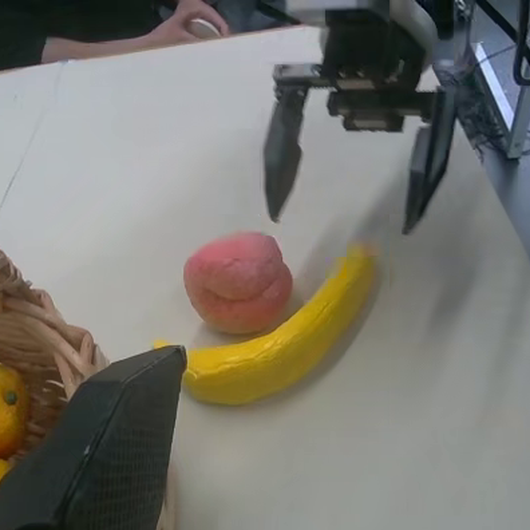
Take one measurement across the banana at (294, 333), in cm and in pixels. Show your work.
Actual span ~ 12.9 cm
Edges: (195, 397), (373, 283)
Apparent span = sqrt((373 - 195)**2 + (397 - 283)**2) = 211 px
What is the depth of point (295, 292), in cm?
33.6
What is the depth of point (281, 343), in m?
0.29
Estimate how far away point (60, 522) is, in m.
0.06
